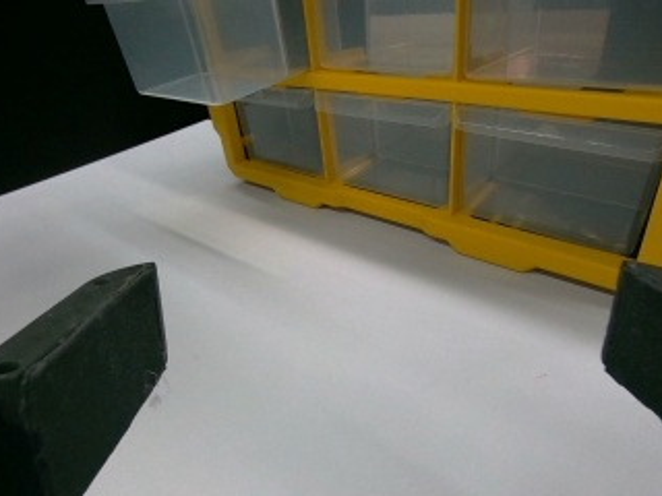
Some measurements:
Q1. Can the hand, opened 7.1 centimetres, get around the box at pixel (561,176)?
[A] No
[B] Yes
A1. [A] No

Q2. Depth to the box at pixel (561,176), please.
[A] 27.1 centimetres
[B] 13.8 centimetres
A2. [A] 27.1 centimetres

